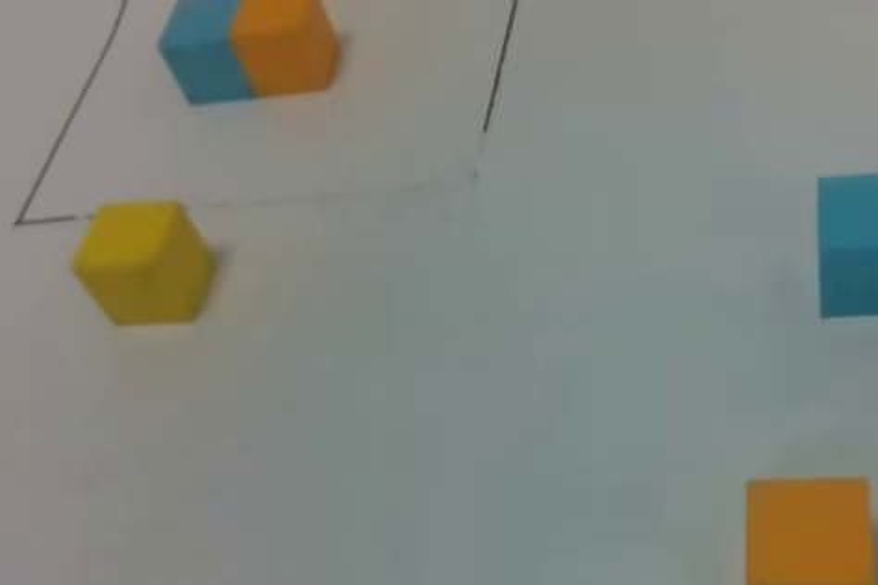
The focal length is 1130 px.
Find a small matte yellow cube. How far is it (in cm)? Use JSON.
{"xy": [141, 260], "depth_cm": 48.3}
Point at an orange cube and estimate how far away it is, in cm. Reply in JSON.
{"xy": [286, 41], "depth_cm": 57.9}
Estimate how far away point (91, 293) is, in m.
0.499
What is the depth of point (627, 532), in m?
0.410
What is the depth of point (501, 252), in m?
0.508
